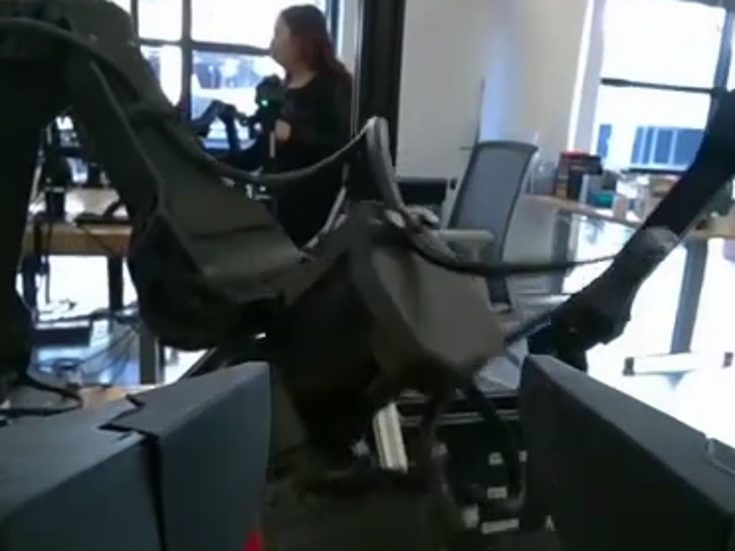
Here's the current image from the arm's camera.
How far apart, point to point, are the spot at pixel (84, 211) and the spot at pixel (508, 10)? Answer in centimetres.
~351.7 centimetres

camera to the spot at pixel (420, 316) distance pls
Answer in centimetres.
~23.4 centimetres

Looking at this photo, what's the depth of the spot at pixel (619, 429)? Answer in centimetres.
~7.8 centimetres

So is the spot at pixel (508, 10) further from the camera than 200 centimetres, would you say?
yes

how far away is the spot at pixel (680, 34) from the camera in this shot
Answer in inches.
~201.5 inches

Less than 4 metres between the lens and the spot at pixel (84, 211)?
yes

